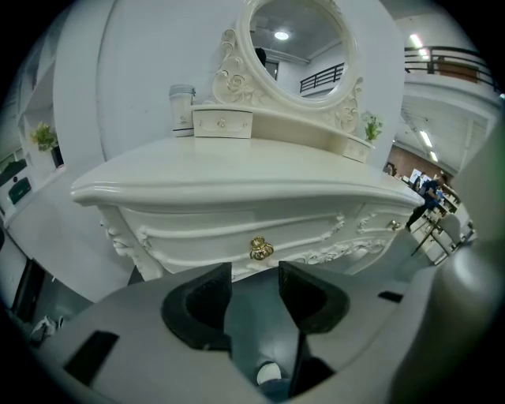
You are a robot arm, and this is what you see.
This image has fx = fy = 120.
### Planning a pinch grasp on the brass knob located at (262, 250): how wide is it?
29 mm

### Give me the range from the camera to the drawer located at (211, 122).
288 mm

### Between the brass knob located at (262, 250) and the drawer located at (211, 122), how far is it?
348 mm

